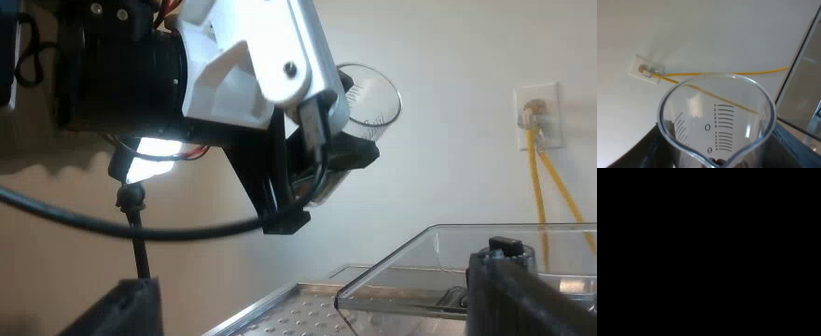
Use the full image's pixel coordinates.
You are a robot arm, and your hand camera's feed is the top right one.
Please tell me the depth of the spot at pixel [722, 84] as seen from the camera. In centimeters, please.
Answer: 11.8 cm
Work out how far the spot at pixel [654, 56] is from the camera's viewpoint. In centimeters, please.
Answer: 85.1 cm
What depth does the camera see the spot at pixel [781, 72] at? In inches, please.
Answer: 39.1 in
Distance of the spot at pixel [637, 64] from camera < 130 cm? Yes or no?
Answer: Yes
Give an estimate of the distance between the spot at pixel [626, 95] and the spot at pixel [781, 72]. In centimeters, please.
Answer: 68.9 cm
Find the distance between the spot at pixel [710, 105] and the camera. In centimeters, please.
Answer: 12.5 cm
